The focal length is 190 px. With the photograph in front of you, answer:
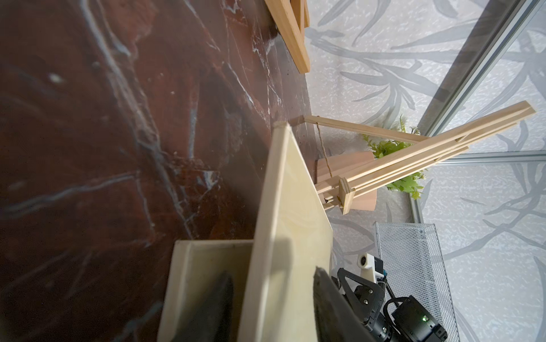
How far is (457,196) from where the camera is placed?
2.435 feet

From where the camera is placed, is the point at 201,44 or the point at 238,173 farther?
the point at 238,173

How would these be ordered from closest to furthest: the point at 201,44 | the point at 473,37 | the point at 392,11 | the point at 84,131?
the point at 84,131 → the point at 201,44 → the point at 392,11 → the point at 473,37

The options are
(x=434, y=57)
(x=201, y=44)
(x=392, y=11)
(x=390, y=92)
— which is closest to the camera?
(x=201, y=44)

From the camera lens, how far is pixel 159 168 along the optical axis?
0.074 metres

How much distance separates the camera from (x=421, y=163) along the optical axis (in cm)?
34.9

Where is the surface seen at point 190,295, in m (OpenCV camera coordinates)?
(-0.033, 0.049, 0.079)

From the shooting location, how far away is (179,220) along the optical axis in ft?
0.271

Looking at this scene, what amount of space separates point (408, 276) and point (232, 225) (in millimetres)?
822

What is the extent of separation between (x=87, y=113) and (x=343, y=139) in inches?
31.24

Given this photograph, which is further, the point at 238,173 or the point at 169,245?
the point at 238,173

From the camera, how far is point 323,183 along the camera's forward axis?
298 mm

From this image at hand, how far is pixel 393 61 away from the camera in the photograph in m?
0.467

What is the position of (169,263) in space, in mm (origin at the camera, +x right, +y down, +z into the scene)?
(-41, 35, 77)

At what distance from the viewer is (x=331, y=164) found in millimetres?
659

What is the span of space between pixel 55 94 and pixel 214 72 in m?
0.075

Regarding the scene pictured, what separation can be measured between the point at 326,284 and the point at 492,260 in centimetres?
95.1

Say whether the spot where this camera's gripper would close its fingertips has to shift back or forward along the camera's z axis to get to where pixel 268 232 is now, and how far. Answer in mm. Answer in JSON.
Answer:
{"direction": "back", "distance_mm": 21}

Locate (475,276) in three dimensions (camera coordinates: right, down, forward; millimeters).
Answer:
(689, 335, 644)

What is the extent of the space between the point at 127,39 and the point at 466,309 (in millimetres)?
995

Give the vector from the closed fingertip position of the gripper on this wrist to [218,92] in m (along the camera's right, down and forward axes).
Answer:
(-0.032, -0.093, 0.018)

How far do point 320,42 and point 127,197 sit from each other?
1.623 feet

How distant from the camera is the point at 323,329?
0.077 meters

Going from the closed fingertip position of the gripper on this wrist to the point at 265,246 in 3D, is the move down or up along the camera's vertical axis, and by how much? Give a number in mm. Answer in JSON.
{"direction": "up", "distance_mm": 23}

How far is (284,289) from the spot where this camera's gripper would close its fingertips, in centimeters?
0.8

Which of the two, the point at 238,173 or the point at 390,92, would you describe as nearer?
the point at 238,173

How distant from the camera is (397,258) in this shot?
71.3 cm
